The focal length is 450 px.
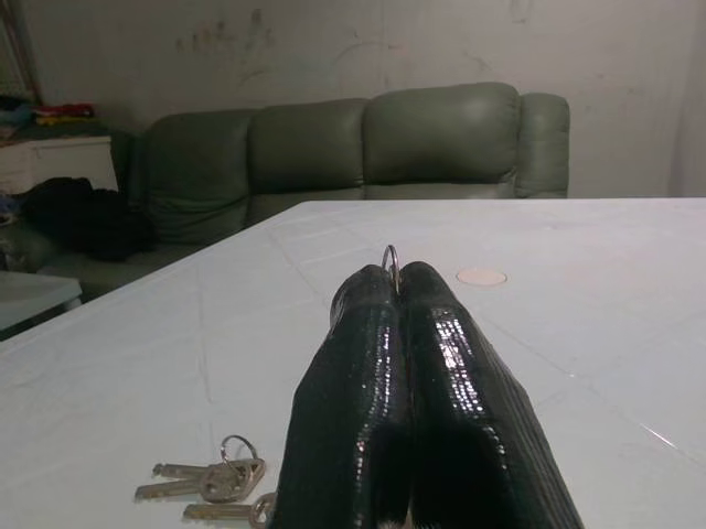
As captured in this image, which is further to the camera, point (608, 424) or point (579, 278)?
point (579, 278)

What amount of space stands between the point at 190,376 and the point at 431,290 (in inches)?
10.57

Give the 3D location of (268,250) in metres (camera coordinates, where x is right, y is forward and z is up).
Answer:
(-0.111, 0.589, 0.014)

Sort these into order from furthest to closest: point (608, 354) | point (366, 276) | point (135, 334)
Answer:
point (135, 334) → point (608, 354) → point (366, 276)

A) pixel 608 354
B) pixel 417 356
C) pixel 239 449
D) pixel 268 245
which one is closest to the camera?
pixel 417 356

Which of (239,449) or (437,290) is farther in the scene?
(239,449)

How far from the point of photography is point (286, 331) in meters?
0.362

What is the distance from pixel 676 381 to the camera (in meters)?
0.264

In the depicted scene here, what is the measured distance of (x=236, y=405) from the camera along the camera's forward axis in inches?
10.68

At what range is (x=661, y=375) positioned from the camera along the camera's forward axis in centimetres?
27.2

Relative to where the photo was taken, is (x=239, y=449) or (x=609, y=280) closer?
(x=239, y=449)

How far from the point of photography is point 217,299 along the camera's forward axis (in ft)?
1.432

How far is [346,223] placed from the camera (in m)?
0.703

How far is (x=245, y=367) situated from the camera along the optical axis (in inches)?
12.30

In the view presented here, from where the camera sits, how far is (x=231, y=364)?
1.046 feet

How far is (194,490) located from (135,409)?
0.090 m

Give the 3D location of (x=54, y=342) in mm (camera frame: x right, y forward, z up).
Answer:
(-247, 369, -67)

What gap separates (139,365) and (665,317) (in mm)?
396

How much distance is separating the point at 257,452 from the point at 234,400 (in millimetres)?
53

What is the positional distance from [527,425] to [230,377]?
0.269 metres

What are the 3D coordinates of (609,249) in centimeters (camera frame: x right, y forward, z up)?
(28.8, 50.1, 1.3)

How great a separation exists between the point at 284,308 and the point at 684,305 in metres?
0.332

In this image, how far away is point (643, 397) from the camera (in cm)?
25.3
